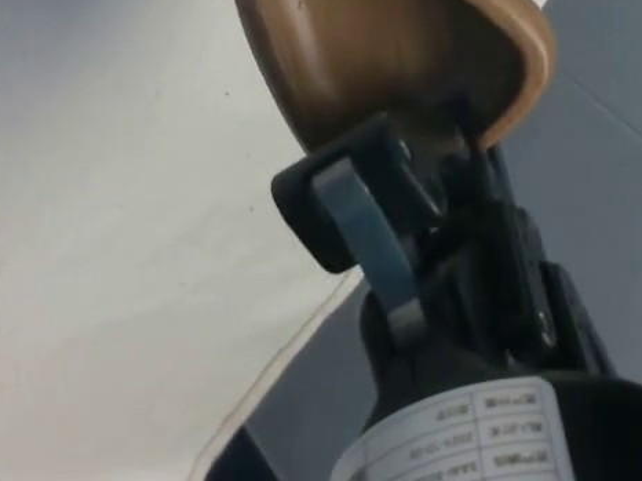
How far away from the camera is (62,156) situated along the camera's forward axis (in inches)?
13.59

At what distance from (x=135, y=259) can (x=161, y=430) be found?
0.18 metres

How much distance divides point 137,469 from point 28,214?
0.874 ft

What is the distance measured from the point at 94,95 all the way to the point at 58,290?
0.11 m

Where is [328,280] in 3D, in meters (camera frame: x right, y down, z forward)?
(0.005, 0.026, 0.538)

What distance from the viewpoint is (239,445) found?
1526mm

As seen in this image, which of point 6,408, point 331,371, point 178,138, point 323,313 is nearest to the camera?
point 178,138

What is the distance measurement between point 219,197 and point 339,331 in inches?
38.07

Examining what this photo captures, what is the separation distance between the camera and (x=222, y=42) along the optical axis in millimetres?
351

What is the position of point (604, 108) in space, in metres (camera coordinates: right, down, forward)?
(0.368, -0.172, 1.090)

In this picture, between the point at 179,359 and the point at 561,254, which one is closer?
the point at 179,359

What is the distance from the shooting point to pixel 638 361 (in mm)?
1070

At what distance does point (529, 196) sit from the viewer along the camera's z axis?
1167 mm

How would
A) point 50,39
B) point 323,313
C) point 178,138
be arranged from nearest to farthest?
point 50,39 → point 178,138 → point 323,313

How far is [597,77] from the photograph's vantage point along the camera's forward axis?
3.597 feet

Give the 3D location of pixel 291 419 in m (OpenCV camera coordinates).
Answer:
(-0.052, 0.315, 1.465)

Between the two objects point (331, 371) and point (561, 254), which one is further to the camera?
point (331, 371)

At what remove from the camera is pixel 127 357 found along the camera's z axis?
0.47m

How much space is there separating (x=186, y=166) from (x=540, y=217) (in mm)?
850

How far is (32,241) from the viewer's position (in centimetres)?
36.8

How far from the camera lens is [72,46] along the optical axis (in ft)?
1.02

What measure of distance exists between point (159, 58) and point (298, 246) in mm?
177

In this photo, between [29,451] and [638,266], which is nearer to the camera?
[29,451]
